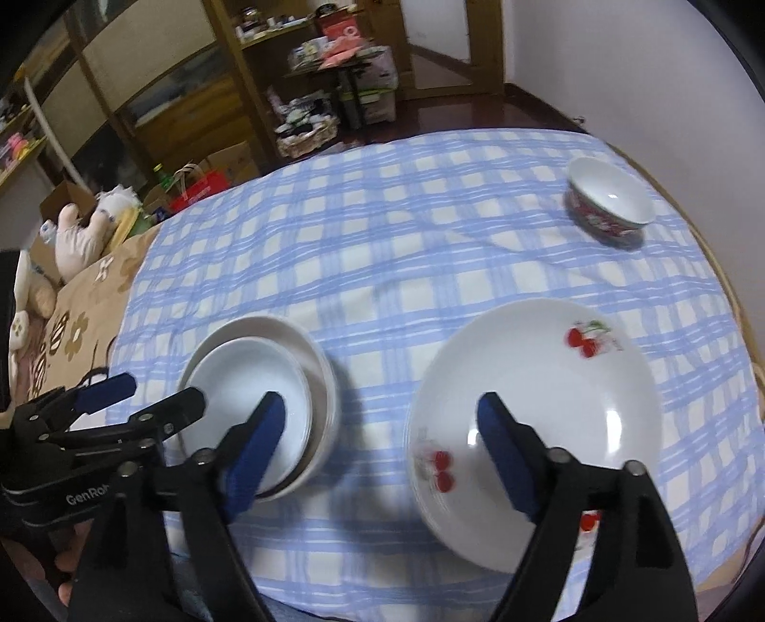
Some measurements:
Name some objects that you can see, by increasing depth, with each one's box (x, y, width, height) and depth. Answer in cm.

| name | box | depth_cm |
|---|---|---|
| white bowl | [179, 315, 161, 185] | 18.4 |
| white bowl | [179, 337, 133, 155] | 20.4 |
| small floral bowl | [566, 157, 90, 81] | 25.9 |
| blue checkered tablecloth | [108, 130, 657, 492] | 27.1 |
| red gift bag | [169, 164, 61, 49] | 84.5 |
| cardboard box | [142, 185, 31, 37] | 84.9 |
| green bottle | [153, 164, 21, 27] | 88.8 |
| cardboard box | [200, 142, 60, 45] | 96.2 |
| wicker basket | [277, 118, 61, 41] | 105.8 |
| plastic storage bin | [340, 90, 56, 39] | 125.1 |

